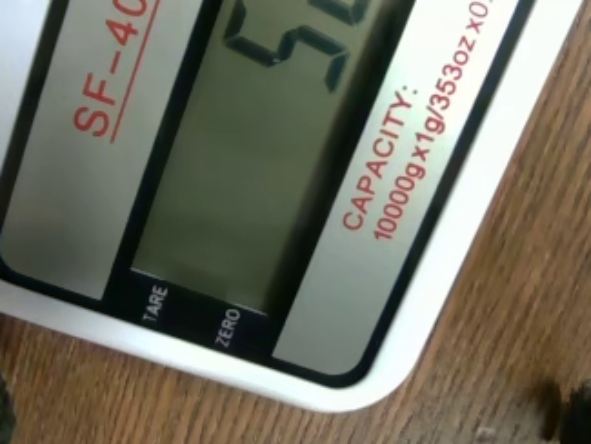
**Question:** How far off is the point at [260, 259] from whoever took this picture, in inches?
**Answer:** It's about 3.2 in away.

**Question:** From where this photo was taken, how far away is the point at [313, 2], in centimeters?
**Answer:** Looks like 7.3 cm.

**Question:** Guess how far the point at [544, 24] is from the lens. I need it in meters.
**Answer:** 0.074 m from the camera.

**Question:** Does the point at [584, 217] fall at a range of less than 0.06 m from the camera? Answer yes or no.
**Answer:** no

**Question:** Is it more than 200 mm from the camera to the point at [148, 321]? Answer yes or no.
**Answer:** no

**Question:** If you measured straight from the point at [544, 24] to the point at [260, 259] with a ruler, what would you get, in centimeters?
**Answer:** Estimated: 4.8 cm.

